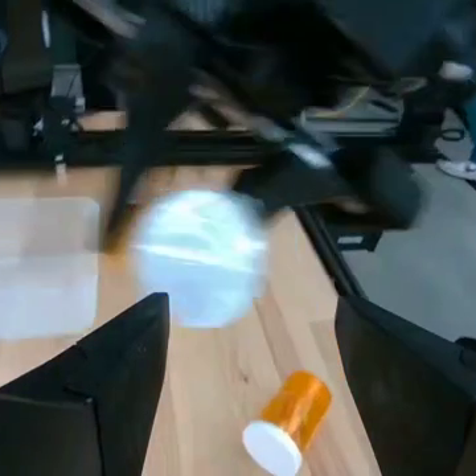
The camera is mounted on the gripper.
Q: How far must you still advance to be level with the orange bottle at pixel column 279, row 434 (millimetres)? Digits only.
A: 131
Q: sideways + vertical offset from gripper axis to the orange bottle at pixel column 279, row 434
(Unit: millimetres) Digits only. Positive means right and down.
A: [34, 165]
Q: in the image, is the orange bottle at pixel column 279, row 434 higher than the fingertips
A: no
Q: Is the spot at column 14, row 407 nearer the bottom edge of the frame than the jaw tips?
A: yes
